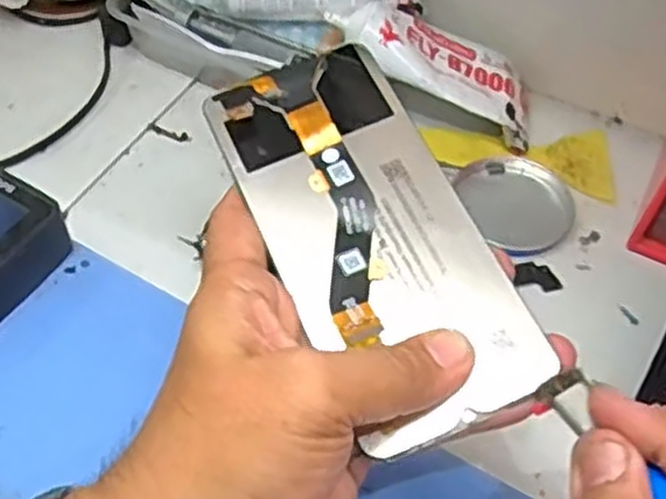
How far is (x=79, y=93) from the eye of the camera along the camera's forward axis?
47.3 cm

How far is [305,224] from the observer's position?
0.973 ft

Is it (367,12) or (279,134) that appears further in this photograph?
(367,12)

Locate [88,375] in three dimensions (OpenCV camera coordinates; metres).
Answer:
(-0.110, 0.057, 0.364)

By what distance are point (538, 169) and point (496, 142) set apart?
28mm

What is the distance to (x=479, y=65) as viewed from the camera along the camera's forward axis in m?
0.48

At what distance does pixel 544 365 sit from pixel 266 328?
0.299ft

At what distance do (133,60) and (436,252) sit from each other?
0.942 ft

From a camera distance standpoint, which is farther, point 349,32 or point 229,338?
point 349,32

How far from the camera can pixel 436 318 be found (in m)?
0.28

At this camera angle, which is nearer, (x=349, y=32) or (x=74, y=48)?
(x=349, y=32)

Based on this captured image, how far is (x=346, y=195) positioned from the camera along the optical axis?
0.30 m

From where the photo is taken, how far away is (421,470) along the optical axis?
0.34m

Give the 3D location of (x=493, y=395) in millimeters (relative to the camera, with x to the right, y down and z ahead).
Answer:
(52, 47, 267)

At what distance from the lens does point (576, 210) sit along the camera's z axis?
0.45 meters

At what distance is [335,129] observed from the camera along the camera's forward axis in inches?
12.40

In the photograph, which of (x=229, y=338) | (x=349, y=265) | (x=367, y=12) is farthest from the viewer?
(x=367, y=12)

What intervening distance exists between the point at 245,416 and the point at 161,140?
27.6 cm

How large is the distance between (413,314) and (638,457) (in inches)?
3.38

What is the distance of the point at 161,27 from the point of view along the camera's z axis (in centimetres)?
47.4

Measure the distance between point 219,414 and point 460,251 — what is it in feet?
0.36

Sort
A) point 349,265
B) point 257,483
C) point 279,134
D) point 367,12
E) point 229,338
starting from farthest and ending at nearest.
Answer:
point 367,12
point 279,134
point 349,265
point 229,338
point 257,483

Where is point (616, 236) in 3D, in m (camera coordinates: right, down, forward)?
(0.150, -0.007, 0.441)
